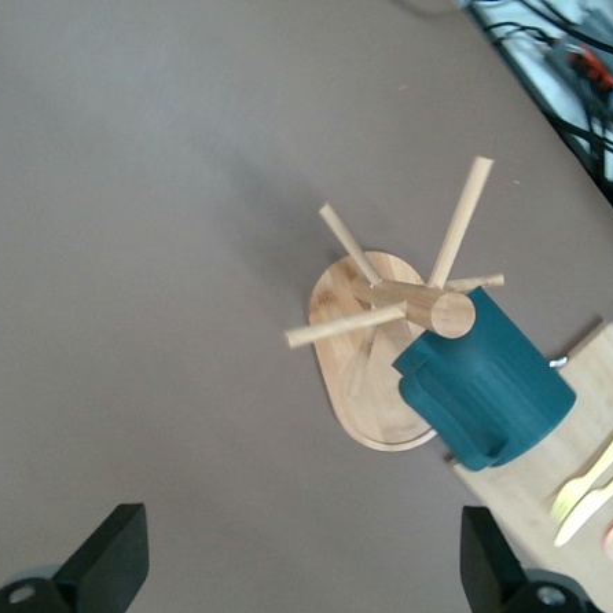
1. Would lining up on the tree at <353, 344> mean heading right? True or false?
True
2. sideways move needed to align with the cup at <484, 385> in m? Roughly is fine.
Best guess: 0.10m to the right.
3. Would the jaws have to travel up or down in the wrist-cam image to be aimed directly at the cup at <484, 385>?
Should be up.
4. quick one: wrist camera frame, up or down for the fingers to point at the tree at <353, 344>
The gripper should go up.
5. Given the gripper's current pointing direction, how far ahead of the fingertips is the cup at <484, 385> in m? Roughly is fine.
Close to 0.16m.
